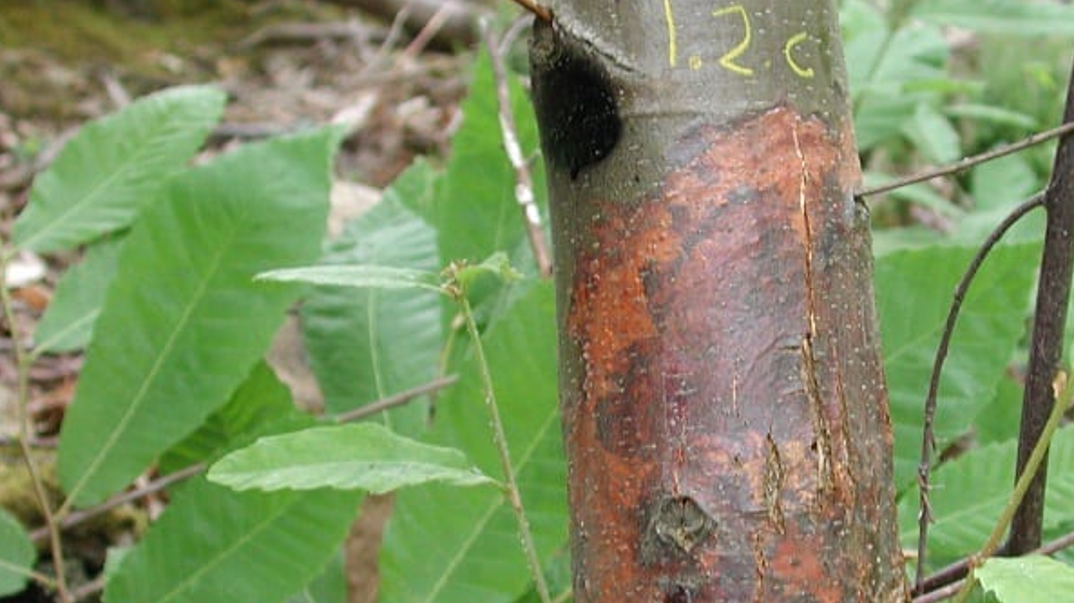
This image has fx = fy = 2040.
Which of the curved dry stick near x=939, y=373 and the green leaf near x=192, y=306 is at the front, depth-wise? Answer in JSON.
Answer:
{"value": "curved dry stick"}
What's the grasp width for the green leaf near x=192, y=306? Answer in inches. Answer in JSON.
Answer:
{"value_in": 2.4}
